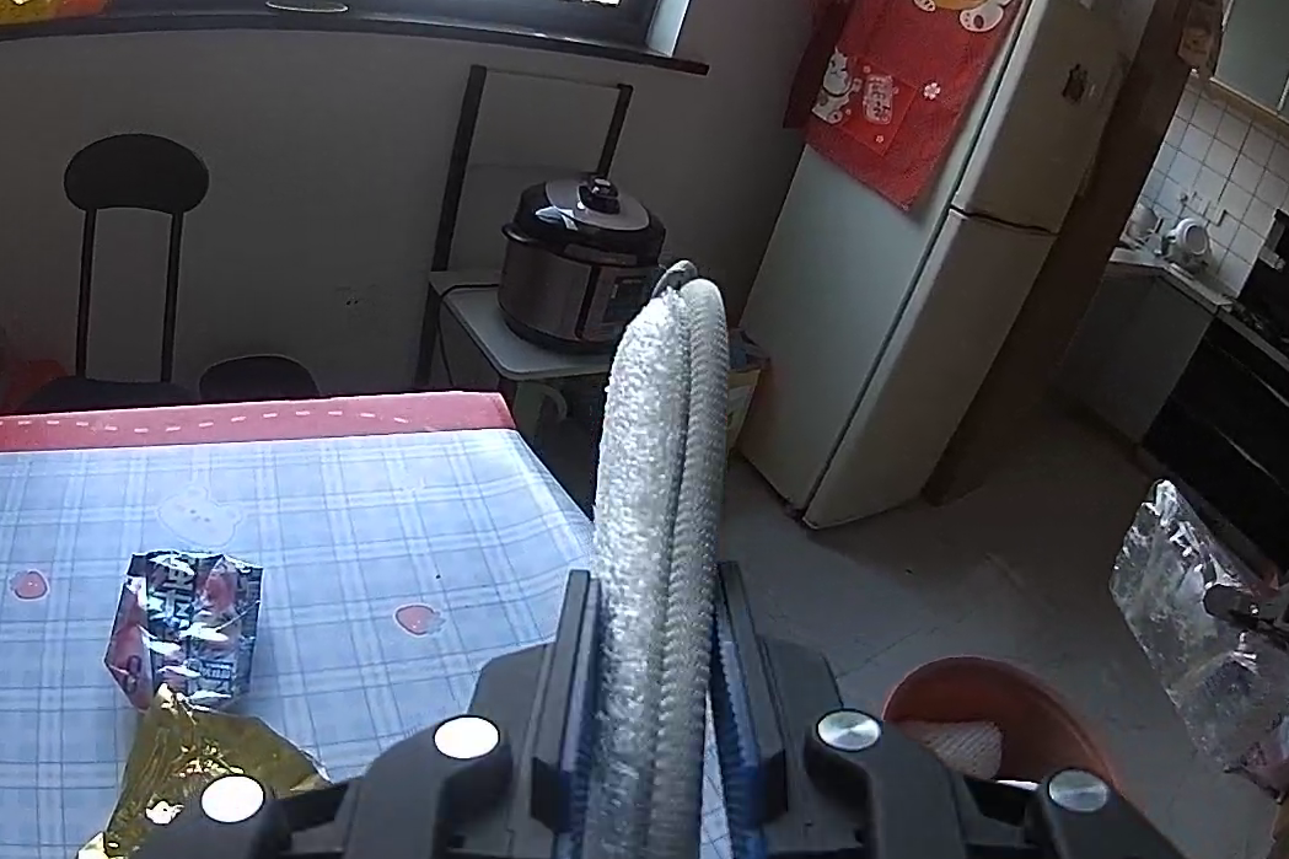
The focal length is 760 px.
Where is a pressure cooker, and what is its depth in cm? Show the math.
Pixel: (584, 248)
Opposite edges: (576, 350), (587, 174)
Apparent span = √((587 − 576)² + (350 − 174)²) = 176 px
Physical span ≈ 31.5 cm
Distance from the camera = focal length × physical span ÷ apparent span = 760 × 31.5 ÷ 176 = 136.0 cm
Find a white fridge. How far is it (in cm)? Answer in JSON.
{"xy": [877, 309], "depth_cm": 158.8}
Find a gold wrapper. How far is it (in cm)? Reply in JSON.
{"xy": [181, 747], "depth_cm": 30.4}
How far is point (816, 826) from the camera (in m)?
0.071
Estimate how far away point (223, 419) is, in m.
0.543
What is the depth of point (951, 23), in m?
1.315
